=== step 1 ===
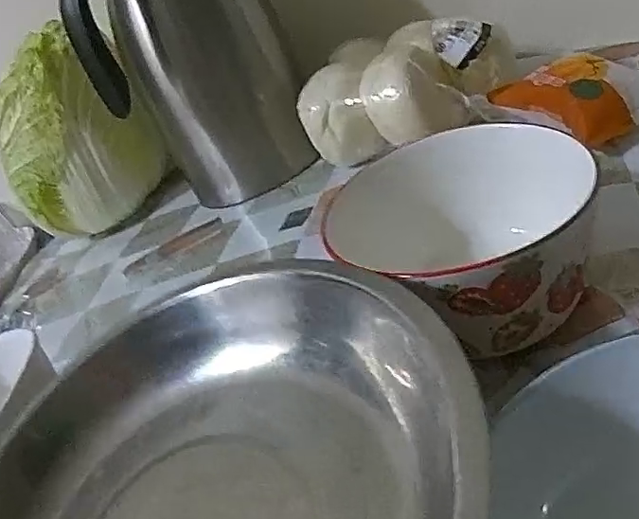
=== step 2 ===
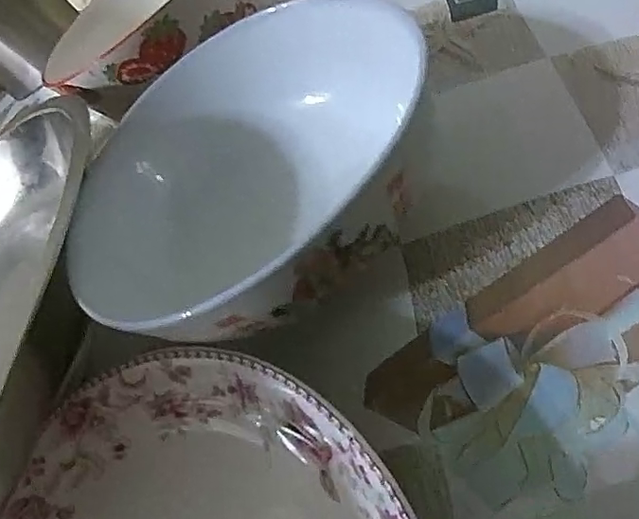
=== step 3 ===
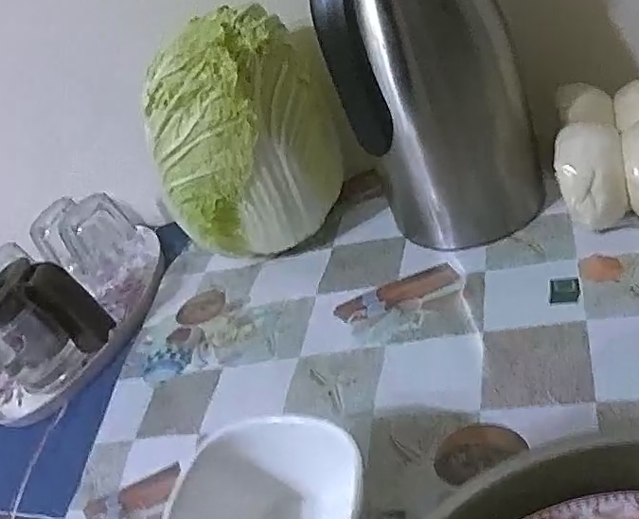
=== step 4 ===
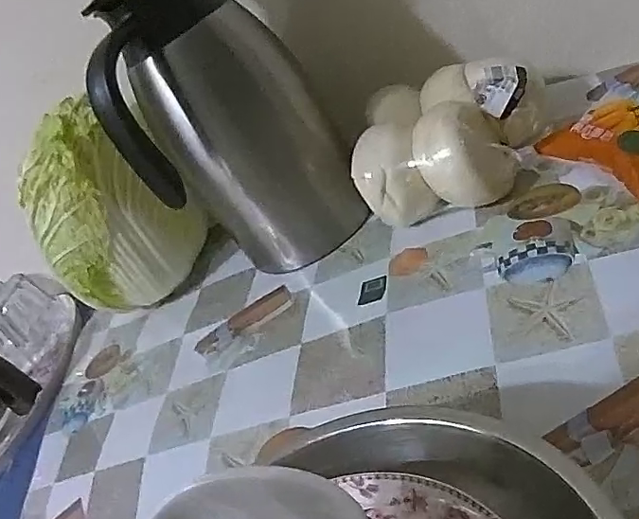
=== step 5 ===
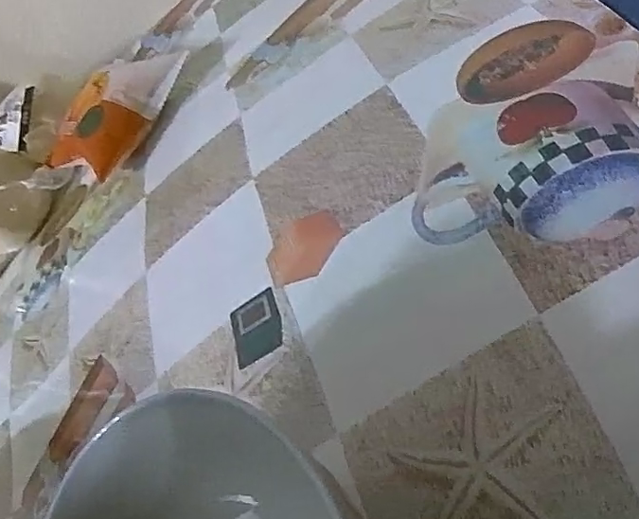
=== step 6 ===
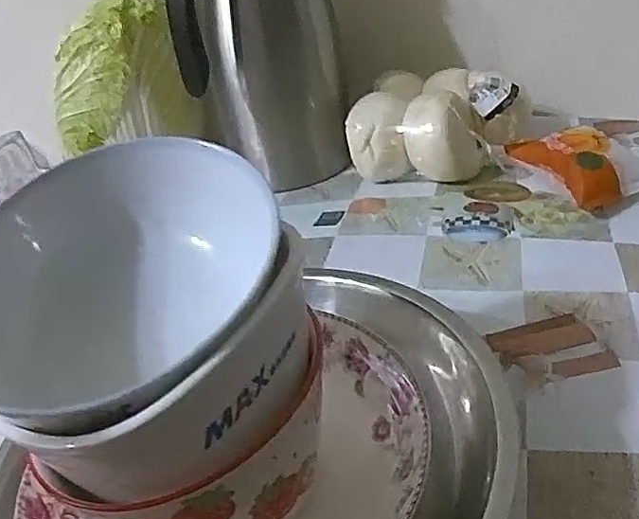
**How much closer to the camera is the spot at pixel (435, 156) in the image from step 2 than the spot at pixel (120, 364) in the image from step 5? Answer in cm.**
5.9

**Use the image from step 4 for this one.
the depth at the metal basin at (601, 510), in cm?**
16.7

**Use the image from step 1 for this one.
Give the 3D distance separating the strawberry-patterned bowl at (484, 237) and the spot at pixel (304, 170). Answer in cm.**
22.6

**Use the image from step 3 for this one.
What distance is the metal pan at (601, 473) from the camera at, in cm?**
21.4

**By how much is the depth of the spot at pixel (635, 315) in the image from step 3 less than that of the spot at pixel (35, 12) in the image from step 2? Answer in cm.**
11.6

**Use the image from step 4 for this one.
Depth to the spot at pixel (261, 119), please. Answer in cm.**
43.2

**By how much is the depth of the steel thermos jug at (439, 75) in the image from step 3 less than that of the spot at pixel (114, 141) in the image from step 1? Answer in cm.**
13.6

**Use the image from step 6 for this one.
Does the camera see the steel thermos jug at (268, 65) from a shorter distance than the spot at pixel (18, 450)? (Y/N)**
N

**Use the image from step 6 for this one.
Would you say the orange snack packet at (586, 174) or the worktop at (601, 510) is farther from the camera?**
orange snack packet

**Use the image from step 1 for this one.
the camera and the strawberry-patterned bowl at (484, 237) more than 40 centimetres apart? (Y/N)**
N

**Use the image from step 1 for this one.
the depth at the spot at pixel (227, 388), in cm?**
23.6

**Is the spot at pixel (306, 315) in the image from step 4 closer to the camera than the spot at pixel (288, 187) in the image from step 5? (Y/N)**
N

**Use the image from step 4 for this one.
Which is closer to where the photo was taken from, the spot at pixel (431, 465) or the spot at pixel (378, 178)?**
spot at pixel (431, 465)

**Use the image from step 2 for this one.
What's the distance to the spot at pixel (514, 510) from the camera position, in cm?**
11.8

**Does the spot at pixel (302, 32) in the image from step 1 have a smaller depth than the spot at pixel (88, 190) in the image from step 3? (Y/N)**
Y

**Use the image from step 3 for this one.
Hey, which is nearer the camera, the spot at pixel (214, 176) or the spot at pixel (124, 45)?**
spot at pixel (214, 176)

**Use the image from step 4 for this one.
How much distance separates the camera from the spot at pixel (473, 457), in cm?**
22.0

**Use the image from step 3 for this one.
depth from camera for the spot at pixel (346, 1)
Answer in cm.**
30.4

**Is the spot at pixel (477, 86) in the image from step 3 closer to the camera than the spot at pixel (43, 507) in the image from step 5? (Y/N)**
N

